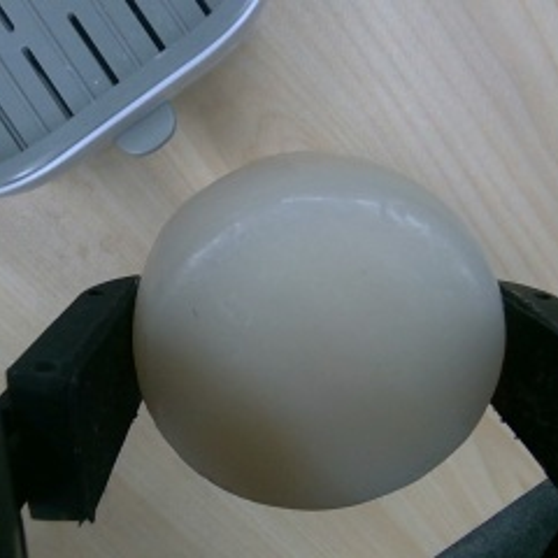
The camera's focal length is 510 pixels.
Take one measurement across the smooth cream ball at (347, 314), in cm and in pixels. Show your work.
Real span: about 5.8 cm
Opposite edges: (151, 413), (479, 248)
Apparent span = sqrt((479 - 151)^2 + (413 - 248)^2) = 367 px
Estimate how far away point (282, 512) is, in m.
0.244
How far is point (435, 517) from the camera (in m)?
0.256
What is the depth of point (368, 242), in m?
0.072
